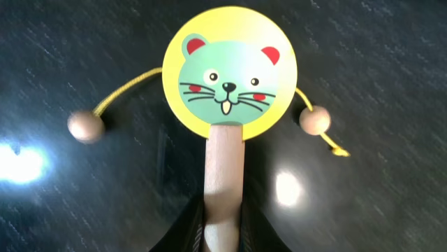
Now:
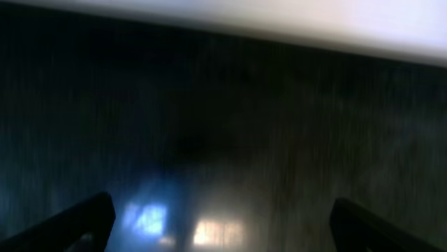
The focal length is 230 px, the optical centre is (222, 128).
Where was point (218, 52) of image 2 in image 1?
out of view
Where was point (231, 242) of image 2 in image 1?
out of view
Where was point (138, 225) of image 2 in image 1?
out of view
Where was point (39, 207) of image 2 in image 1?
[393, 204]
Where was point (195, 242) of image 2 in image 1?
out of view
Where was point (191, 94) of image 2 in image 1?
out of view
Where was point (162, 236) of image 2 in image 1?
out of view
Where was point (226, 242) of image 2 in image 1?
out of view
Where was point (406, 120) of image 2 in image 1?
out of view
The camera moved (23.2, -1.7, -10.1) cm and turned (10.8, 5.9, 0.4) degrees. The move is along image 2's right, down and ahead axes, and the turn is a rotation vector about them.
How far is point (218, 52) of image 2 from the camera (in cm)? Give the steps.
In image 1: out of view, so can't triangulate
Depth by eye ~ 22.9 cm
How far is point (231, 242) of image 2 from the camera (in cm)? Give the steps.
In image 1: out of view, so can't triangulate
Depth by eye ~ 22.2 cm
